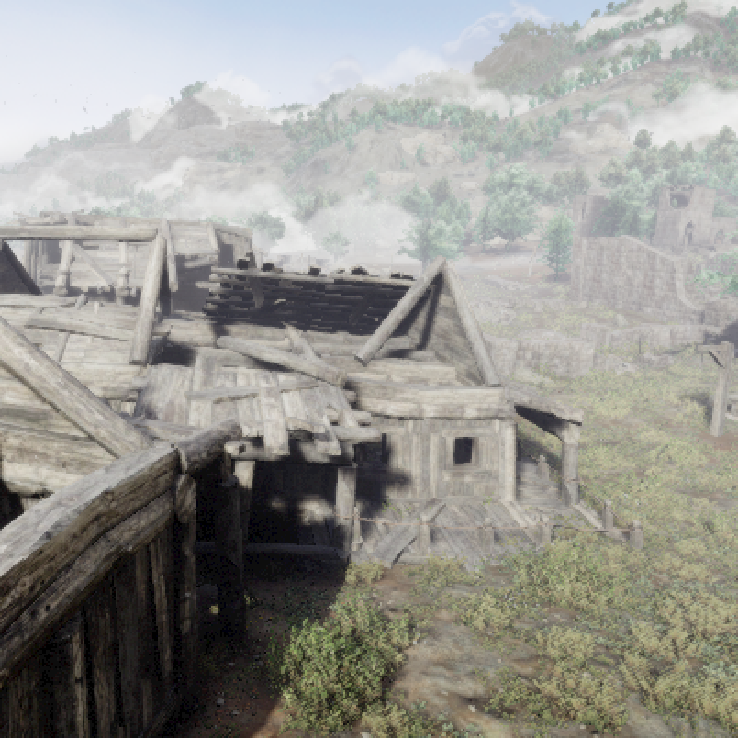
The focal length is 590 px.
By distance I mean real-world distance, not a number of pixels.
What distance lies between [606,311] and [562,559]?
139 feet

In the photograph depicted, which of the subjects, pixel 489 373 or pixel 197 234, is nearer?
pixel 489 373

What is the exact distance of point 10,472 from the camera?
676 cm

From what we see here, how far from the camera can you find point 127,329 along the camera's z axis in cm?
1459

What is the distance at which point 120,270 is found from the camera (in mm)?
25468

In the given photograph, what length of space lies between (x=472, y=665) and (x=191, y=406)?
686 cm

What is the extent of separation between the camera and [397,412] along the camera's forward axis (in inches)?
610

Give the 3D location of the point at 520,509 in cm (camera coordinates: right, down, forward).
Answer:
(379, 351, 1653)

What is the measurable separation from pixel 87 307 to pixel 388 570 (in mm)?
9879

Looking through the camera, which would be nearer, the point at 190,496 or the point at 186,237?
the point at 190,496

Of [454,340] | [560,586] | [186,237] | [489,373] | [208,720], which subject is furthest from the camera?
[186,237]

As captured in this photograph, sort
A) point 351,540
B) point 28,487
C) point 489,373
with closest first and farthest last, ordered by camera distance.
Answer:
1. point 28,487
2. point 351,540
3. point 489,373

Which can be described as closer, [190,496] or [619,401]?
[190,496]

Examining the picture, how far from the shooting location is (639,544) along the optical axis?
605 inches

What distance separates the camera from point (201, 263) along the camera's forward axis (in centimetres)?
2873

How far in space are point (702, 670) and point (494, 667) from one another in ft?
10.0

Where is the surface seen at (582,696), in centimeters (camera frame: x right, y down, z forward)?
(277, 429, 899)

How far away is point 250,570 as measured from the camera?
500 inches

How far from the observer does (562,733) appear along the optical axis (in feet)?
27.6

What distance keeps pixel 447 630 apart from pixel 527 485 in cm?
856

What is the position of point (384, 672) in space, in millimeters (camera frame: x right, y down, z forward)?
(138, 4335, 9342)

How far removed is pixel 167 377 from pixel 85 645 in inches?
341

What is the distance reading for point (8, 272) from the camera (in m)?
16.9
